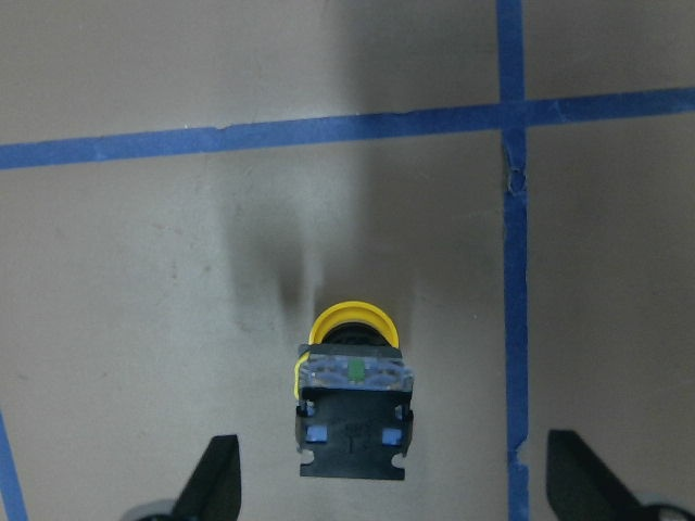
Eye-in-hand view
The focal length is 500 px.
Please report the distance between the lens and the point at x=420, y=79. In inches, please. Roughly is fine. 8 inches.
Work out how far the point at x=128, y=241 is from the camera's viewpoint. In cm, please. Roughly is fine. 21 centimeters.
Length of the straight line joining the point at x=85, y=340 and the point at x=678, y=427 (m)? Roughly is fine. 0.27 meters.
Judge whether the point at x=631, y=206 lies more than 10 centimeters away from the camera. Yes.
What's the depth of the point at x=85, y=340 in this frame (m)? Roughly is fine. 0.22 meters.
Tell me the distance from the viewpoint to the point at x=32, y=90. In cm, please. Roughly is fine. 20 centimeters.
